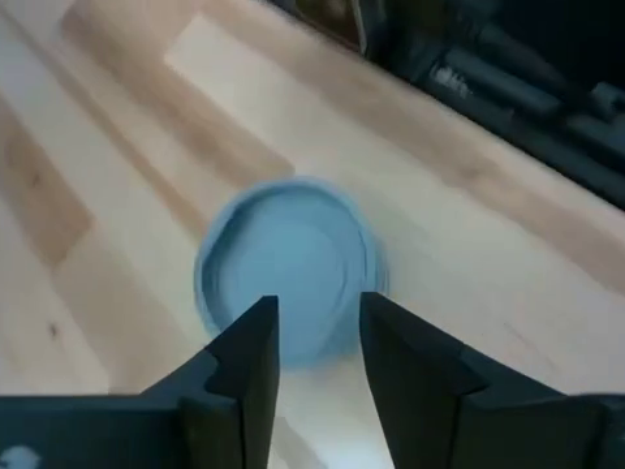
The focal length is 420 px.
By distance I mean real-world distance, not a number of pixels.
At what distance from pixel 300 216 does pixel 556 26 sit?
0.117 m

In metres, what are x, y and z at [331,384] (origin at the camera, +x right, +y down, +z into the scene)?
(0.007, 0.056, 0.156)

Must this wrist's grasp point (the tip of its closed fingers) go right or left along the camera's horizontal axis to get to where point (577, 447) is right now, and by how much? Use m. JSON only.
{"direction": "right", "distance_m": 0.023}

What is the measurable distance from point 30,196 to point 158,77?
10.3 cm

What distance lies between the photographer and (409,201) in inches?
6.41

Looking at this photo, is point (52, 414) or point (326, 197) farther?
point (326, 197)

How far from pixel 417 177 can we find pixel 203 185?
3.78 inches

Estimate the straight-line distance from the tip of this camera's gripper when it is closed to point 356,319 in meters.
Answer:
0.027

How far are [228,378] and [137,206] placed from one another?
0.545ft

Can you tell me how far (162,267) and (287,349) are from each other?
0.087m

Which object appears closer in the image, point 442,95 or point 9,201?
point 442,95

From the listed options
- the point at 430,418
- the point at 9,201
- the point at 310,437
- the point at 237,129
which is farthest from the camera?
the point at 9,201

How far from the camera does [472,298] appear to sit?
14.8cm

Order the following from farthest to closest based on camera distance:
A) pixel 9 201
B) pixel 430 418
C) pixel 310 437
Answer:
pixel 9 201
pixel 310 437
pixel 430 418

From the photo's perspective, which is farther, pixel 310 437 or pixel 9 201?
pixel 9 201

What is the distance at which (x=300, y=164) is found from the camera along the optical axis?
182 mm

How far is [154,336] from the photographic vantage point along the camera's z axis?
0.185 meters

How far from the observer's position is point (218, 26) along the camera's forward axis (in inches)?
8.51

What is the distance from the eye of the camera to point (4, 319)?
218mm

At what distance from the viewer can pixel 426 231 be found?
158 mm

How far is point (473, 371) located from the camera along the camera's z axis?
0.220 ft

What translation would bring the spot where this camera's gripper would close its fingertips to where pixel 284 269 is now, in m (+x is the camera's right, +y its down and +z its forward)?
(-0.011, -0.009, 0.033)

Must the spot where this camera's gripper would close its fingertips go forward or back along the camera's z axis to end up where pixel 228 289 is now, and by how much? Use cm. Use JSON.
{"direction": "forward", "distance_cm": 3.6}

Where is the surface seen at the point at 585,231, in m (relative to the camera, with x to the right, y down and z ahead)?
(0.088, -0.001, 0.143)

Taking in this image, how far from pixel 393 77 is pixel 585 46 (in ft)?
0.216

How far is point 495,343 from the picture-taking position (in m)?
0.143

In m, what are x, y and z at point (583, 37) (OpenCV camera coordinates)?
(0.095, -0.070, 0.156)
